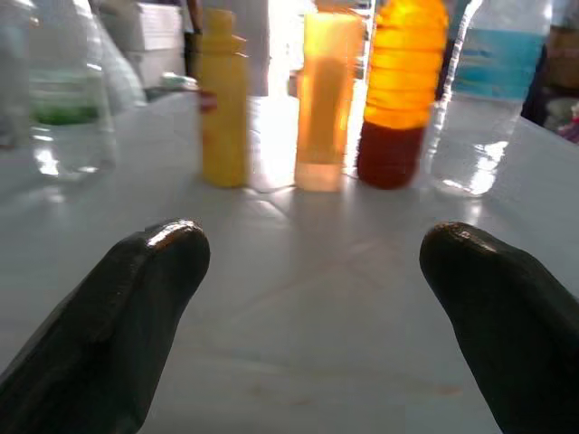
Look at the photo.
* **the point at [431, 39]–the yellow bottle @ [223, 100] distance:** 182 mm
